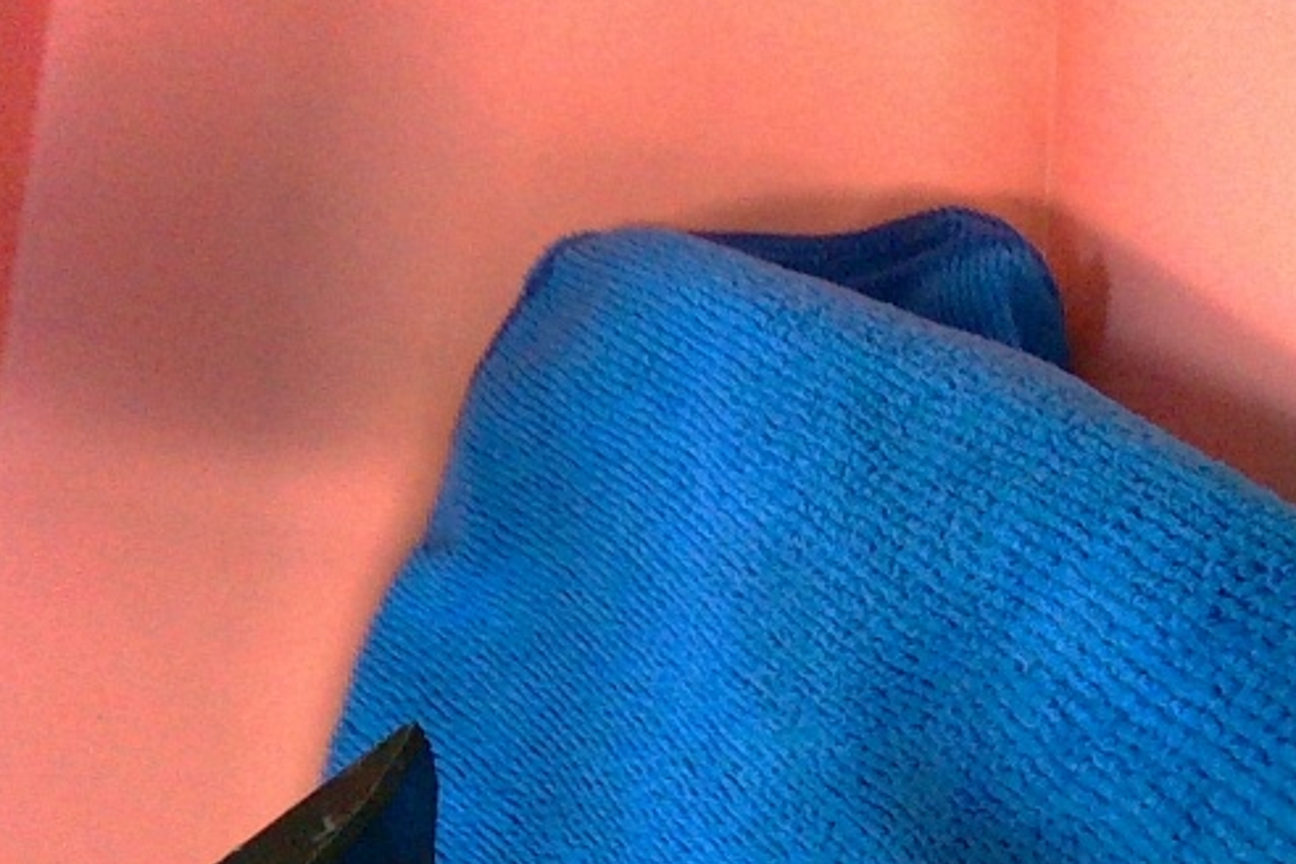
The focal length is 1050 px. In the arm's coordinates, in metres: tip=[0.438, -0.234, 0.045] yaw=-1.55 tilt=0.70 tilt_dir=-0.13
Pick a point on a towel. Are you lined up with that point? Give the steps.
Towel: at (939, 765)
Where the gripper would land if lowered straight down: (790, 746)
Offset right in the picture ≈ 0.014 m
Offset up in the picture ≈ -0.001 m
Picture right, in the arm's axes = (cos(yaw), sin(yaw)) = (cos(-1.55), sin(-1.55)) = (0.021, -1.000)
Picture up, in the arm's axes = (-sin(yaw), cos(yaw)) = (1.000, 0.021)
Move = offset right × picture right + offset up × picture up = 0.014 × (0.021, -1.000) + (-0.001) × (1.000, 0.021) = (-0.001, -0.014) m
New position = tip + move = (0.438, -0.234) + (-0.001, -0.014) = (0.437, -0.248) m
Distance to move = √((-0.001)² + (-0.014)²) = 0.014 m
Lined up (within 0.02 m)? 0.014 < 0.02, so yes
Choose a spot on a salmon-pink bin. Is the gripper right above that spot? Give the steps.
Salmon-pink bin: at (264, 133)
Where the gripper would land if lowered straight down: (790, 746)
Offset right in the picture ≈ -0.099 m
Offset up in the picture ≈ 0.118 m
Picture right, in the arm's axes = (cos(yaw), sin(yaw)) = (cos(-1.55), sin(-1.55)) = (0.021, -1.000)
Picture up, in the arm's axes = (-sin(yaw), cos(yaw)) = (1.000, 0.021)
Move = offset right × picture right + offset up × picture up = -0.099 × (0.021, -1.000) + 0.118 × (1.000, 0.021) = (0.116, 0.101) m
New position = tip + move = (0.438, -0.234) + (0.116, 0.101) = (0.554, -0.133) m
Distance to move = √(0.116² + 0.101²) = 0.154 m
Lined up (within 0.02 m)? 0.154 ≥ 0.02, so no
